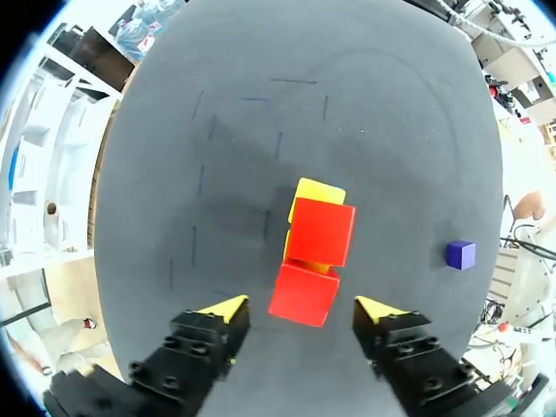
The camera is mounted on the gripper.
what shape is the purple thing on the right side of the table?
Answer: a small cube
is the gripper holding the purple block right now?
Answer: No, the purple block is sitting on the table away from the gripper.
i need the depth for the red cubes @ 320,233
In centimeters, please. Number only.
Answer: 9.6
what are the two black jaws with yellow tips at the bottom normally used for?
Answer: They're used for gripping and picking up objects.
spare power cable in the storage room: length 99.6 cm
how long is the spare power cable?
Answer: The spare power cable is 99.6 cm long.
